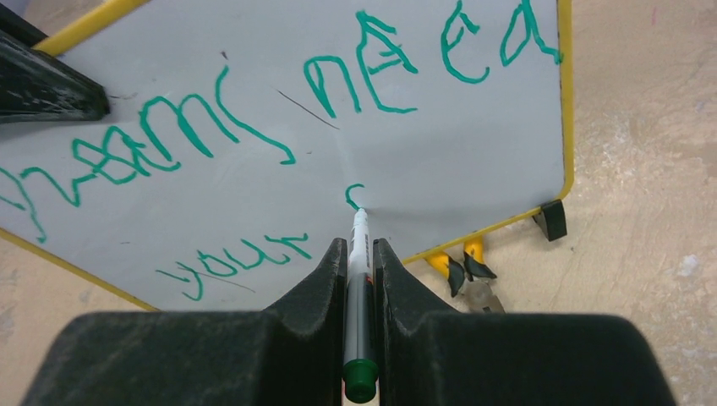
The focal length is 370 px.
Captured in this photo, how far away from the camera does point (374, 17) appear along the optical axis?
14.5 cm

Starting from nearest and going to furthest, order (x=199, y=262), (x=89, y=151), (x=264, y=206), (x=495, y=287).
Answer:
(x=89, y=151) < (x=264, y=206) < (x=199, y=262) < (x=495, y=287)

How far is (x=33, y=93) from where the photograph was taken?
136 millimetres

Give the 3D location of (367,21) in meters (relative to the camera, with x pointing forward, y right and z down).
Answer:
(0.145, 0.001, -0.074)

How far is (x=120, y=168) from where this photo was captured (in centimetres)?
17.4

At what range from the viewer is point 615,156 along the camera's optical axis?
0.27 m

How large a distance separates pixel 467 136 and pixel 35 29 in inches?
7.43

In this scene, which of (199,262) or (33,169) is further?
(199,262)

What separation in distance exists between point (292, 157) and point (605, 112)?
243 millimetres

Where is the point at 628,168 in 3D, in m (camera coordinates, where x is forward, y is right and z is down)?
(0.259, 0.188, -0.028)

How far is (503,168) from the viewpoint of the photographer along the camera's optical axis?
0.21 m

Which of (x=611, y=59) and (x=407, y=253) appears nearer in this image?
(x=407, y=253)

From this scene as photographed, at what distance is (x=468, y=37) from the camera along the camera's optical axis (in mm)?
156

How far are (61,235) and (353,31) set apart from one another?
0.19 metres

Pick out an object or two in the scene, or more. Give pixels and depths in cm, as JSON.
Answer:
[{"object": "small fresh green curl", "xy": [347, 196], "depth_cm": 20.9}, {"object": "green-ended marker", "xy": [361, 284], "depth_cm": 11.6}]

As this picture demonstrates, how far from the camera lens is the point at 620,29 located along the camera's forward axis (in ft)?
0.97

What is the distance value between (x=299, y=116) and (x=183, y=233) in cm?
10.2

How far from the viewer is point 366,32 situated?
0.15 metres
